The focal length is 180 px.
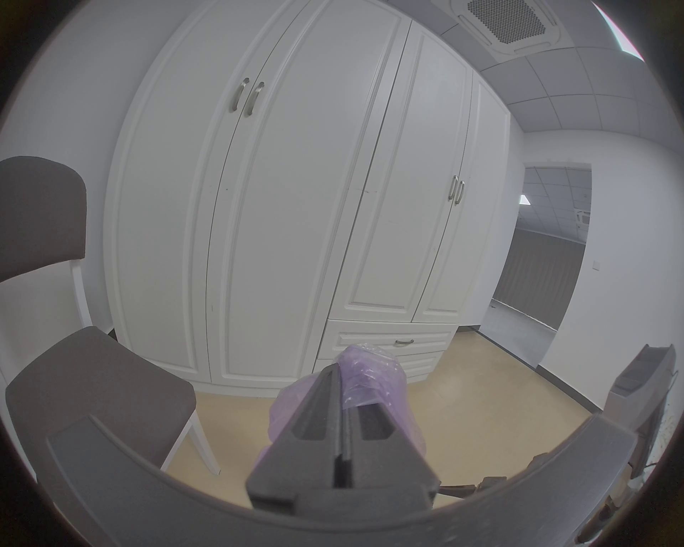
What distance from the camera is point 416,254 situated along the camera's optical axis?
68.1 cm

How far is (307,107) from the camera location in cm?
40.0

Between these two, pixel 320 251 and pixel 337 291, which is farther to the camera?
pixel 337 291

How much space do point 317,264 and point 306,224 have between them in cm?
12.5

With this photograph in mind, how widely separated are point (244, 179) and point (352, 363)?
0.52 metres

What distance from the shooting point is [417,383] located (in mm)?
1012

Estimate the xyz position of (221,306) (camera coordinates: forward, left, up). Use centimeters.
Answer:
(50.0, 36.8, -9.7)

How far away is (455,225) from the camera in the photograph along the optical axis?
2.308ft

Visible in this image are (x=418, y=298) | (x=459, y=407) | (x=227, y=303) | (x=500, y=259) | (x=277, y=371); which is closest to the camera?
(x=227, y=303)

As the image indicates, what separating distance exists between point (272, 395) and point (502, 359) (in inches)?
87.44

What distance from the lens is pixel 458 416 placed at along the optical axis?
765mm

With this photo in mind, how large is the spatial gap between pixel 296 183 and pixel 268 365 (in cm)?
62.6

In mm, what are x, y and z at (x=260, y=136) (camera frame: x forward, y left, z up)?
(393, 215, 364)

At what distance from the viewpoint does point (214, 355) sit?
1.767 ft

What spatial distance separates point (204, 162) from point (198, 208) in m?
0.12

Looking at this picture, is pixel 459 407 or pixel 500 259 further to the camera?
pixel 500 259

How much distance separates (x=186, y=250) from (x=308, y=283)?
0.38 m

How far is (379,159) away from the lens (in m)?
0.52

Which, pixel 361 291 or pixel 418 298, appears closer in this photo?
pixel 361 291

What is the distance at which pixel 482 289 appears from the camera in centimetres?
191.4

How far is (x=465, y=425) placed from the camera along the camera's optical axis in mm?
697

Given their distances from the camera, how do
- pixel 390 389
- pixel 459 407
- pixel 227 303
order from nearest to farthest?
pixel 390 389
pixel 227 303
pixel 459 407

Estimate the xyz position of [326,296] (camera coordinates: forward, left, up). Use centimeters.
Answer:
(60.8, 5.0, -7.4)
